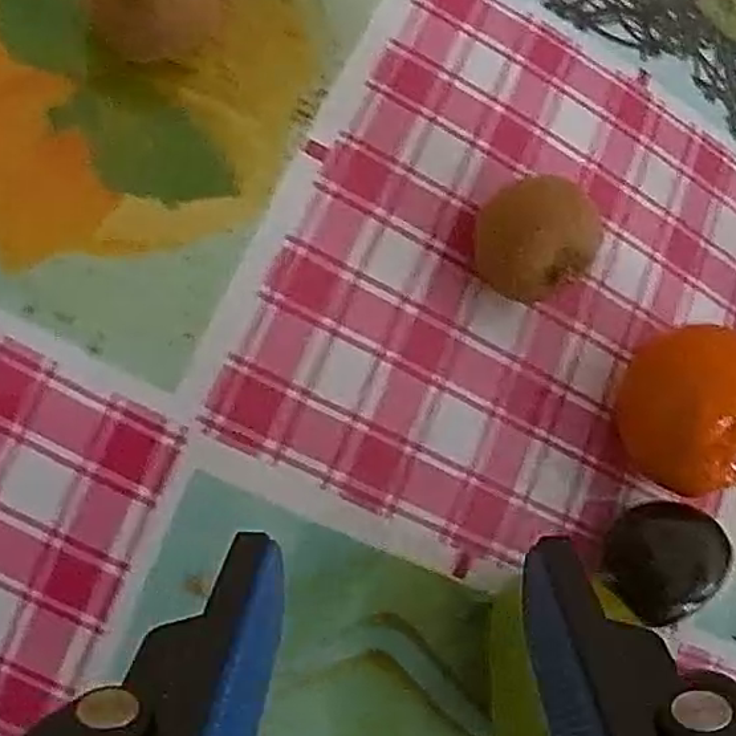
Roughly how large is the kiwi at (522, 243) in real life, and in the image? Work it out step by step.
Real span ≈ 2.7 cm
Endpoints: (476, 270), (593, 204)
Apparent span = √((593 - 476)² + (270 - 204)²) = 134 px
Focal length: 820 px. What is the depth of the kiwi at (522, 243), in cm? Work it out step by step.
Distance = focal length · real span / apparent span = 820 · 2.7 / 134 = 16.5 cm
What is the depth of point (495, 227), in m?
0.157
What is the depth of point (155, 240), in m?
0.150
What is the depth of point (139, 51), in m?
0.142
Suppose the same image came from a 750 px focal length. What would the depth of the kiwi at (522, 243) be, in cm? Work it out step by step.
Distance = focal length · real span / apparent span = 750 · 2.7 / 134 = 15.1 cm
